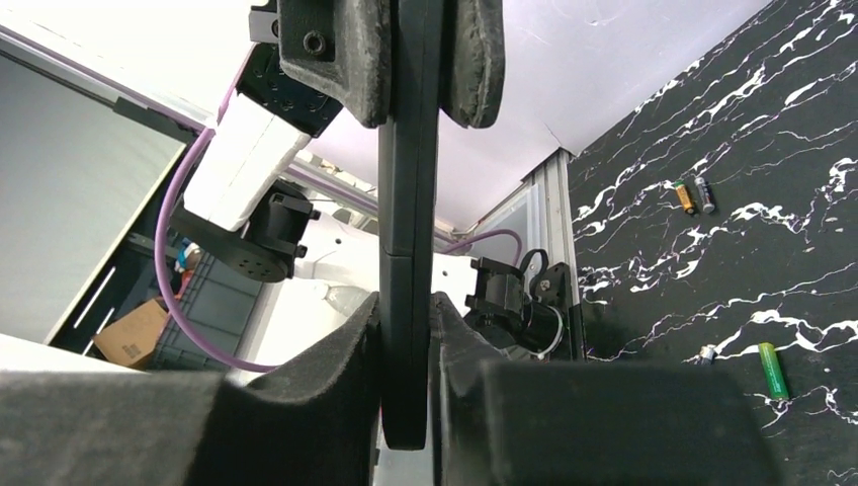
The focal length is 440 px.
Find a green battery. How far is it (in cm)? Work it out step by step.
Location: (778, 392)
Edges: (765, 342), (780, 399)
Apparent size = sqrt((780 - 765)**2 + (399 - 342)**2) = 59 px
True size ~ 4.3 cm
Distance = focal length * true size / apparent size = 440 * 4.3 / 59 = 32.1 cm
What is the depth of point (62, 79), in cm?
266.0
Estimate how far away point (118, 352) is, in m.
2.200
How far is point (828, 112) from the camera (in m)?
0.387
